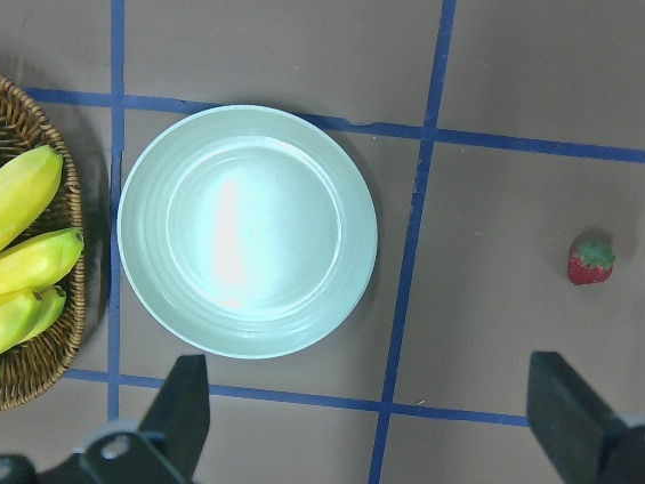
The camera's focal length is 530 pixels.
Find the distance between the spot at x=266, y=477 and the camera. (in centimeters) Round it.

49 cm

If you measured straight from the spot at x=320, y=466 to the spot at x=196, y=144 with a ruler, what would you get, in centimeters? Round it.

31 cm

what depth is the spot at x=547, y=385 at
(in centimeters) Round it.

13 cm

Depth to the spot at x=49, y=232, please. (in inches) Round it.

15 in

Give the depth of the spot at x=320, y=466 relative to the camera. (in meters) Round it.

0.49 m

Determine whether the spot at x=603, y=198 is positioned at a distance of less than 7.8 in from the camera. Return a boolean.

false

